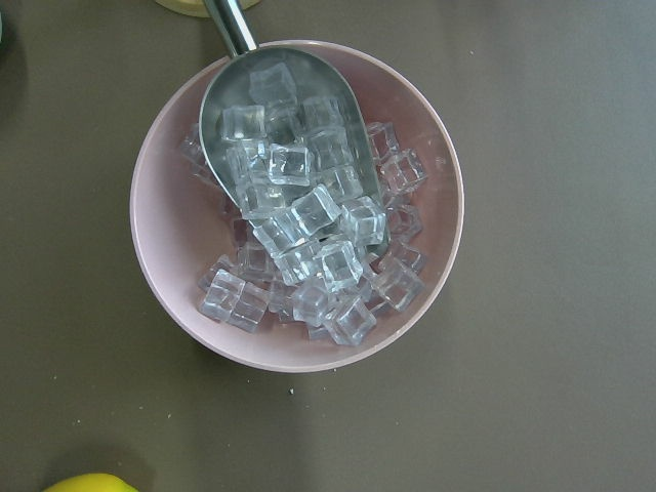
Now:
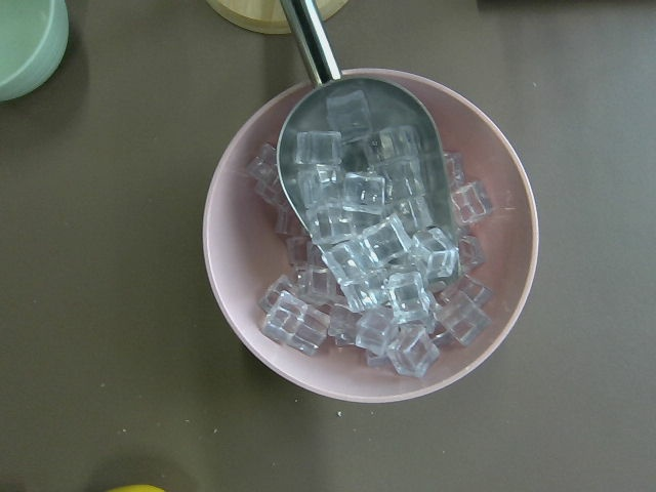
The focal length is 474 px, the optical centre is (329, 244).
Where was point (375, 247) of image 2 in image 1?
[304, 218]
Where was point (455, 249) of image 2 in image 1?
[382, 215]
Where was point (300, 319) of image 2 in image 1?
[237, 296]
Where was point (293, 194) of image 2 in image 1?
[221, 171]
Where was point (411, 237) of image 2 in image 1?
[340, 206]
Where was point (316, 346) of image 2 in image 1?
[256, 323]
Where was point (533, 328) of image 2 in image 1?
[480, 296]
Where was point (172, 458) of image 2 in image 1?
[128, 446]
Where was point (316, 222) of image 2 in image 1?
[245, 198]
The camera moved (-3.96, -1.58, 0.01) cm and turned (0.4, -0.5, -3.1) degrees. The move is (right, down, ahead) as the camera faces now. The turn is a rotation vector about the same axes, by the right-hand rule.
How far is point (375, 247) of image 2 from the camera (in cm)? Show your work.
In image 1: (304, 218)
Lens distortion: small
With the camera's turn undone = (304, 218) rotated by (-0.4, 0.5, 3.1) degrees = (310, 220)
Shift in x = 310 - 375 = -65 px
Pixels from centre = 310 - 329 = -19 px
Depth = (focal length * move right - pixels from centre * move ahead) / shift = (474 * (-3.96) - (-19) * 0.01) / (-65) = (-1877.04 - (-0.19)) / (-65) = -1876.85 / (-65) = 28.9 cm
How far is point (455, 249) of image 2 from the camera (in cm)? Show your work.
In image 1: (382, 215)
Lens distortion: small
With the camera's turn undone = (382, 215) rotated by (-0.4, 0.5, 3.1) degrees = (388, 221)
Shift in x = 388 - 455 = -67 px
Pixels from centre = 388 - 329 = 59 px
Depth = (focal length * move right - pixels from centre * move ahead) / shift = (474 * (-3.96) - 59 * 0.01) / (-67) = (-1877.04 - 0.59) / (-67) = -1877.63 / (-67) = 28.0 cm
